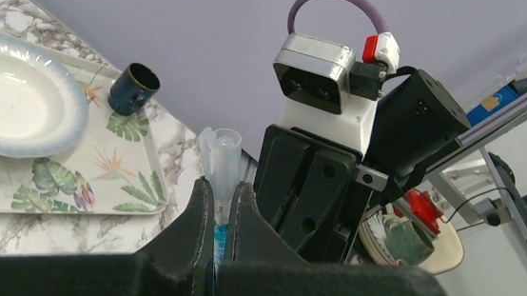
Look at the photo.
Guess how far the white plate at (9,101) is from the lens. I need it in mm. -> 504 mm
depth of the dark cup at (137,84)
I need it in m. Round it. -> 0.61 m
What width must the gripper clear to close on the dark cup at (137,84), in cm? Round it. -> 6 cm
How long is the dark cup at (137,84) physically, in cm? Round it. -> 10 cm
